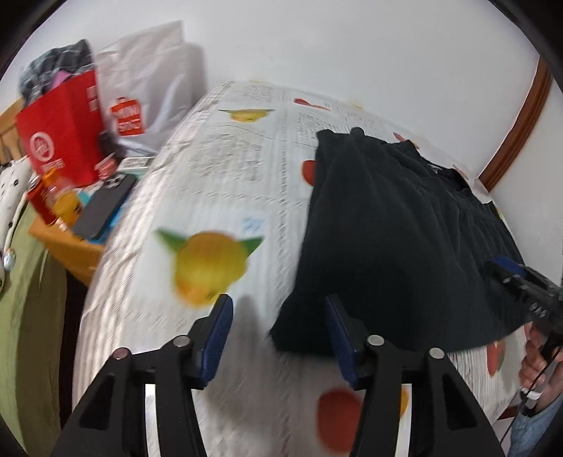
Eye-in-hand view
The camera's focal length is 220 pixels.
Locate the dark phone with one point.
Answer: 102,207
Please verify whether the lens is less than 70 mm from the surface at 209,258. Yes or no?
Answer: No
Could you estimate how far the surface at 253,78 is from the camera (millimeters)? A rough figure will do. Answer in a sentence.
Answer: Judging by eye, the surface at 253,78 is 405 mm from the camera.
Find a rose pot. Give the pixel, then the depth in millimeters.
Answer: I'd need a view that shows the rose pot, and this one doesn't.
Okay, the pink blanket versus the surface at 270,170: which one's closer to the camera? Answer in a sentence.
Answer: This image doesn't seem to have a pink blanket in it.
Point to a white bag.
Answer: 147,88
Where along the depth axis is the fruit-print counter located at 225,197, counting from the camera (millimeters)? A rough figure will do. Answer in a sentence.
Answer: The z-distance from the camera to the fruit-print counter located at 225,197 is 186 mm.
